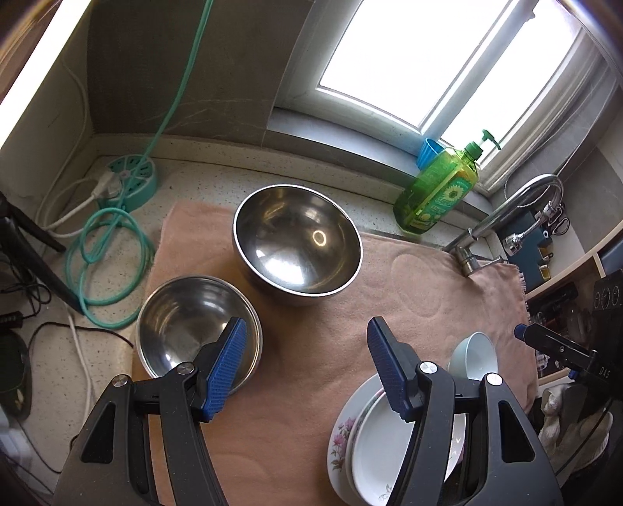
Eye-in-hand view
<question>How far does the counter at pixel [203, 183] lie from the point of view of this shot in mm?</question>
<answer>366 mm</answer>
<question>Give the depth of point [314, 95] relative to the camera. [mm]</question>
<answer>411 mm</answer>
<question>Can you tell if the smaller steel bowl at pixel [195, 331] is closer to the camera than the large steel bowl at pixel [298, 238]?</question>
<answer>yep</answer>
<question>I'd like to know the distance between point [354, 395] and the large steel bowl at pixel [298, 238]. [mm]</question>
<answer>191 mm</answer>
<question>Estimate the camera's range to point [329, 312]. [mm]</question>
<answer>290 mm</answer>
<question>Along the viewing direction, how far away is point [354, 395] in mm?</question>
<answer>222 mm</answer>
